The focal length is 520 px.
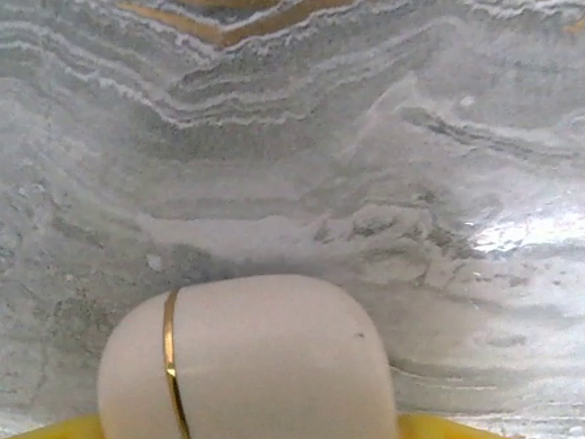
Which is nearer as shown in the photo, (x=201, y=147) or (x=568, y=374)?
(x=201, y=147)

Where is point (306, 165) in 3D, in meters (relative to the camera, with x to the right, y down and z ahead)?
(0.002, -0.008, 0.078)

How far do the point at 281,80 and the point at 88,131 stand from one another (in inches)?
1.14

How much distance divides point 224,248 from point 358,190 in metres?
0.023

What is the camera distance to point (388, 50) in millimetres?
73

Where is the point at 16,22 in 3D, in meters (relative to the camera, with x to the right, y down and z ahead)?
(-0.037, -0.027, 0.068)

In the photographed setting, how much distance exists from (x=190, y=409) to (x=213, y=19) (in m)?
0.053

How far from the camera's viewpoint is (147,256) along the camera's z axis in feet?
0.271

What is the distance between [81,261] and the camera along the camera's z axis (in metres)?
0.082

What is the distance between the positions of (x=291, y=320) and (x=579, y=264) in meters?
0.050

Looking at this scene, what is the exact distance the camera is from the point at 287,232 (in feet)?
0.270

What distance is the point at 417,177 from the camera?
0.263 ft

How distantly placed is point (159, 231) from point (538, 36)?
0.200 ft

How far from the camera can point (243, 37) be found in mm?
71

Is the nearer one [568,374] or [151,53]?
[151,53]

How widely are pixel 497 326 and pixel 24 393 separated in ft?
0.289

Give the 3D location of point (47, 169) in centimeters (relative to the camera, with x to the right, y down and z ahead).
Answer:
(-3.7, -0.8, 7.6)

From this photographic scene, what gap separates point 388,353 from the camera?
93 millimetres

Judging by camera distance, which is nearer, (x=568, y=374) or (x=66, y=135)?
(x=66, y=135)

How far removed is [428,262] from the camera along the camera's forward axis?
8.6 cm

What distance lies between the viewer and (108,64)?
2.79 inches
